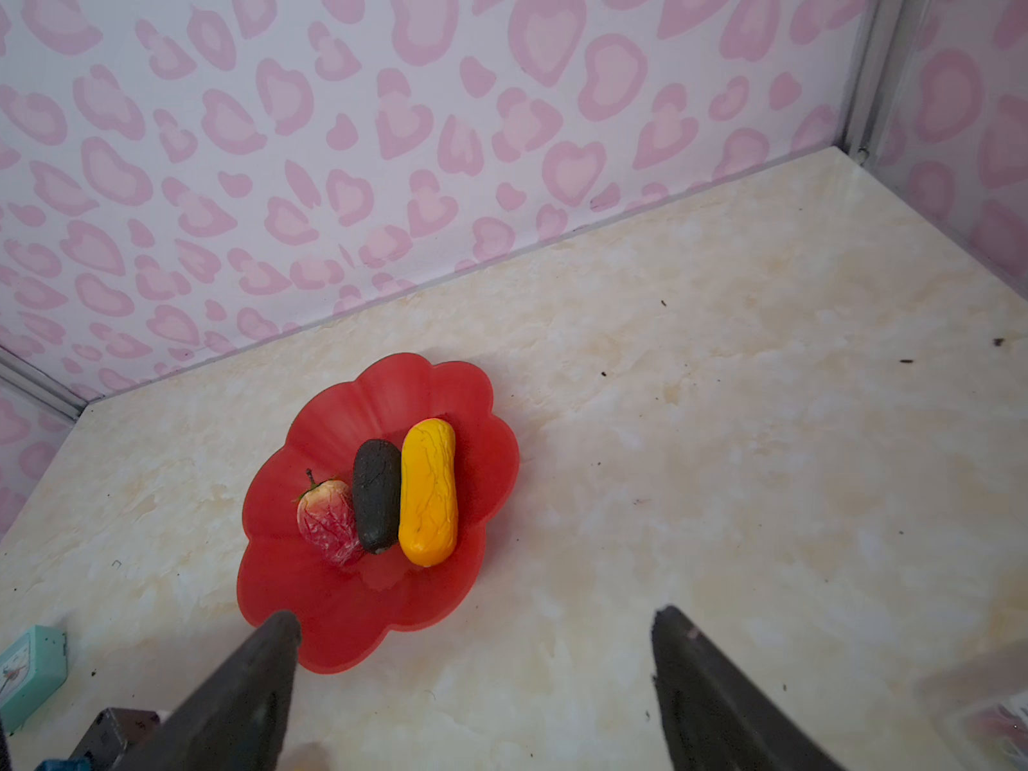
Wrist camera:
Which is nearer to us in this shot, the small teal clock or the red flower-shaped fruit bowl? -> red flower-shaped fruit bowl
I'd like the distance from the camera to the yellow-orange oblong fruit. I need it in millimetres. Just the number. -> 341
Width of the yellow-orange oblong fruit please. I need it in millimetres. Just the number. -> 44
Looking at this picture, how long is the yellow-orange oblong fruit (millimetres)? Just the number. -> 114
